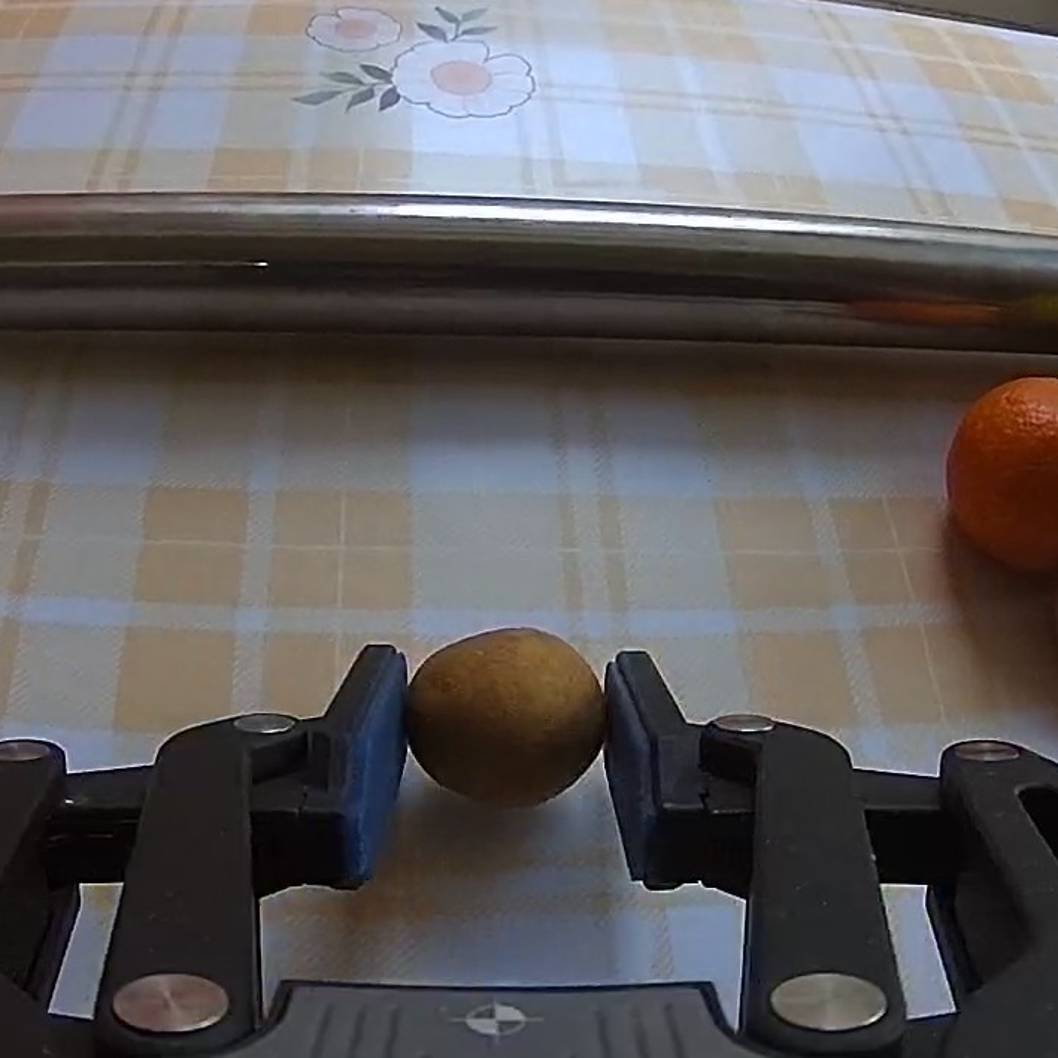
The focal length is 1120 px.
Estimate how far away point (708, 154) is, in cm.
28.5
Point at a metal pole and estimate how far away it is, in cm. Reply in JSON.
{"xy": [473, 267], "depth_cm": 21.7}
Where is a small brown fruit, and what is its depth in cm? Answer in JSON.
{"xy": [499, 711], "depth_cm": 14.2}
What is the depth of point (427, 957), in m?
0.15
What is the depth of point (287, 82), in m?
0.29
